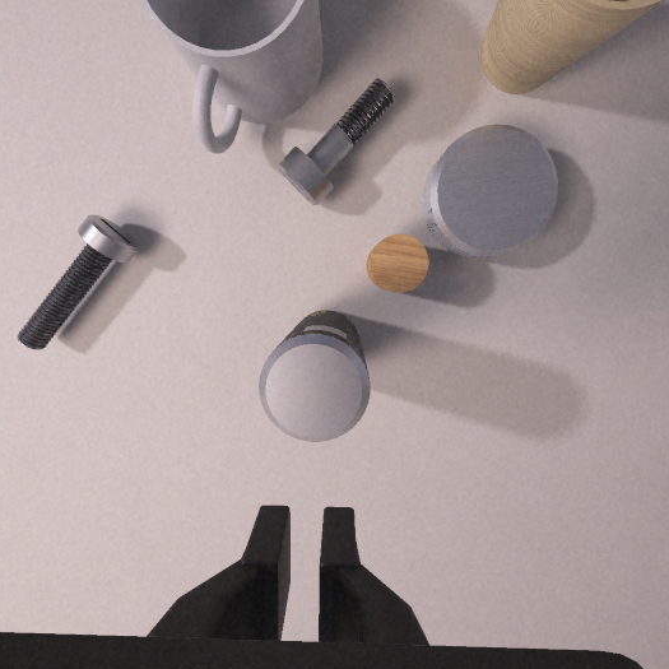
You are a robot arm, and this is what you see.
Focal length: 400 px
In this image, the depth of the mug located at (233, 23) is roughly 281 millimetres.
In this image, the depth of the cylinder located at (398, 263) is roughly 261 millimetres.
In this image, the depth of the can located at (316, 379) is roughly 184 millimetres.
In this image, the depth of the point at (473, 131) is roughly 261 millimetres.
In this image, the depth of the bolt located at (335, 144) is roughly 268 millimetres.
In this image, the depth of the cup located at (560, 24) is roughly 199 millimetres.
